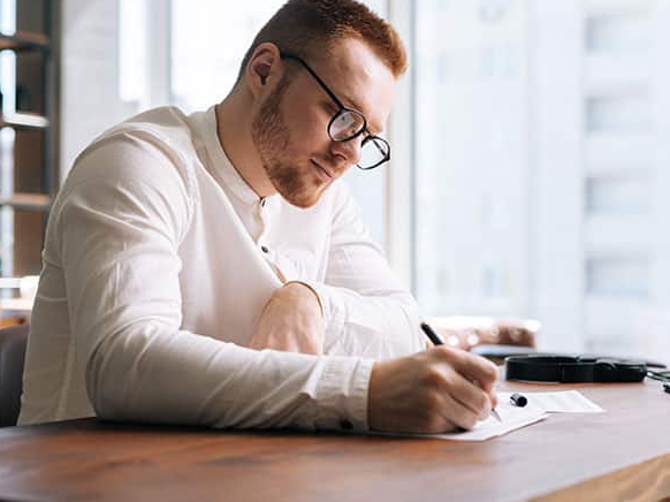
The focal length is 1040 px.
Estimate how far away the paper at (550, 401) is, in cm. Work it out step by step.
Edges: (498, 404), (598, 404)
Real size ≈ 13.9 cm
Size in pixels = 598 − 498 = 100 px
Depth = focal length × real size ÷ size in pixels = 1040 × 13.9 ÷ 100 = 144.6 cm
